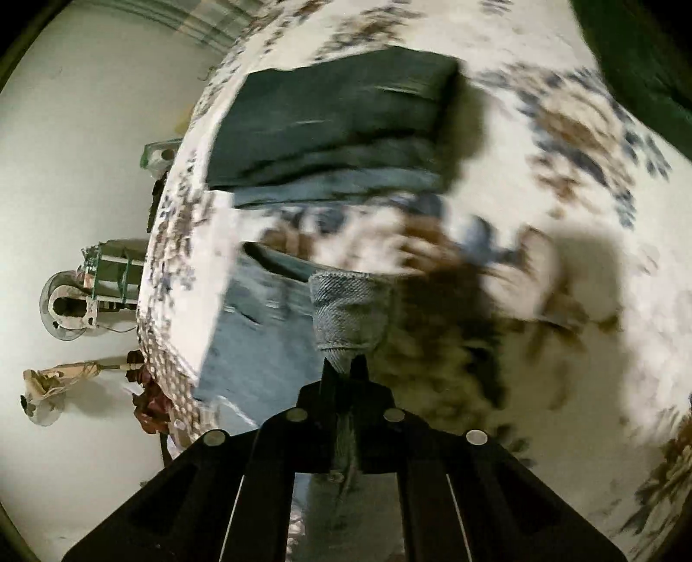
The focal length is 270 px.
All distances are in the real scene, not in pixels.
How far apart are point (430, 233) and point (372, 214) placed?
7.4 cm

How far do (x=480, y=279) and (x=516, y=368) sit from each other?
85 millimetres

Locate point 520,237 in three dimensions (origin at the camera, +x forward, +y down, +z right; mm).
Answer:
(197, -50, 159)

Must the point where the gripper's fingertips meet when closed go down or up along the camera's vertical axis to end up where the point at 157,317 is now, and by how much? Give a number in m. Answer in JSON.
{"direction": "down", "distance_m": 0.040}

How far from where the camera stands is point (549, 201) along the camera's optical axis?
7.11 inches

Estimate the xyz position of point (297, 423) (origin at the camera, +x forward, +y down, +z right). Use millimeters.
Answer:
(79, 43, -15)

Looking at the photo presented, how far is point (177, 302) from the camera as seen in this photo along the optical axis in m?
0.557

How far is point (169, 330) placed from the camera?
22.81 inches

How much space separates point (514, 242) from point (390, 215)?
0.133m

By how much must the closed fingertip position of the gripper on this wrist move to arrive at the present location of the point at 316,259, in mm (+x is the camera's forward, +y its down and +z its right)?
(197, -77, -35)

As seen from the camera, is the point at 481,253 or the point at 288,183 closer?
the point at 481,253

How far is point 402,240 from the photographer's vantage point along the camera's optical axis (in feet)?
0.866

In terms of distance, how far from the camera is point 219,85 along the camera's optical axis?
73.7 centimetres

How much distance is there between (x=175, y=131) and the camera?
1436 mm

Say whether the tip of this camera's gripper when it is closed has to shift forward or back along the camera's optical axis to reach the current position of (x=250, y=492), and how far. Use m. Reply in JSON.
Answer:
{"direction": "back", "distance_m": 0.080}

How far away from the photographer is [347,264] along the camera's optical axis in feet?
0.979

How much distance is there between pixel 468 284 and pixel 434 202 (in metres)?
0.089

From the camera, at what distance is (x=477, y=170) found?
0.221m

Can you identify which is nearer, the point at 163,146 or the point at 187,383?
the point at 187,383

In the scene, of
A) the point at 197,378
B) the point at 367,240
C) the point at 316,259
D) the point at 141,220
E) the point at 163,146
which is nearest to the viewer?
the point at 367,240

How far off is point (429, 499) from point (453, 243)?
0.734 feet

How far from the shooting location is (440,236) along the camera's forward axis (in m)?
0.241

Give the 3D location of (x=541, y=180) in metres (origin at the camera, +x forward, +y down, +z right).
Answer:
(0.184, -0.107, 0.189)

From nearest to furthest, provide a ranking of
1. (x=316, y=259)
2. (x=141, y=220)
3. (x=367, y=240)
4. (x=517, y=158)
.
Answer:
(x=517, y=158), (x=367, y=240), (x=316, y=259), (x=141, y=220)

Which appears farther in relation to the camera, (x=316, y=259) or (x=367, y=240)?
(x=316, y=259)

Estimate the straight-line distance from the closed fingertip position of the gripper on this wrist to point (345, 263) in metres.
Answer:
0.185

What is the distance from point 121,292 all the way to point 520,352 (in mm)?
2133
